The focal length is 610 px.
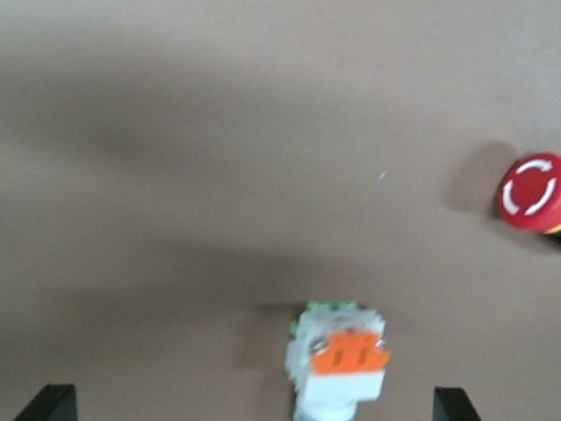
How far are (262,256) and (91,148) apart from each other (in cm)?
8.6

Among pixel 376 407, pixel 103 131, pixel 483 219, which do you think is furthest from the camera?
pixel 376 407

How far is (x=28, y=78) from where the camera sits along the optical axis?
216 millimetres

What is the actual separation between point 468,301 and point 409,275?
1.60 inches

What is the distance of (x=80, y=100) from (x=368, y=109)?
0.12 m

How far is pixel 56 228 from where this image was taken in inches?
9.37

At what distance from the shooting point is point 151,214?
247 mm

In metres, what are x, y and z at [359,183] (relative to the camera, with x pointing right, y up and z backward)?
(0.035, 0.012, -0.269)

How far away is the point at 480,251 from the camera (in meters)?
0.30

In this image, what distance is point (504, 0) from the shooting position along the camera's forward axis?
257mm

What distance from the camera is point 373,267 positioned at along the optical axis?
0.941 ft

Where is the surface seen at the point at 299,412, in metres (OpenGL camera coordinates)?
(0.009, -0.092, -0.282)

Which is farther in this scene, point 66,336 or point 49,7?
point 66,336

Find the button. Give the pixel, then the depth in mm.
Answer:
(335, 367), 264 mm

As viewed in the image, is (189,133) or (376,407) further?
(376,407)

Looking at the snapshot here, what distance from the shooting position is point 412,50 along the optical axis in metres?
0.25

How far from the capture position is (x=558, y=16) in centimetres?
26.7

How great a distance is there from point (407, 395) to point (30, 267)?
0.651ft
